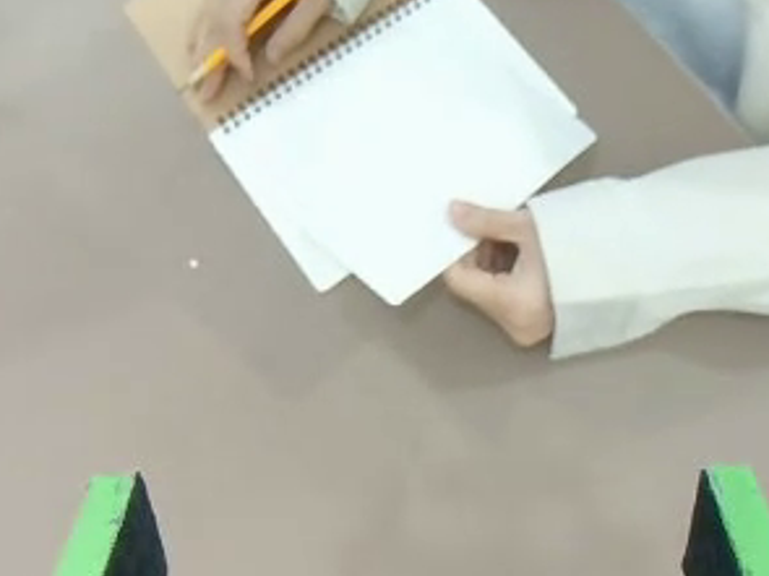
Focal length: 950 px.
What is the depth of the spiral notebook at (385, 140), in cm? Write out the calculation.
Actual span ≈ 20.8 cm
Endpoints: (269, 225), (517, 45)
Span in the image = √((517 - 269)² + (225 - 45)²) = 306 px
Distance from the camera = focal length × actual span / span in the image = 950 × 20.8 / 306 = 64.6 cm
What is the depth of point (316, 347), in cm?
57.4
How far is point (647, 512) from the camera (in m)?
0.545
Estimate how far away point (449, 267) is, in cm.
54.0
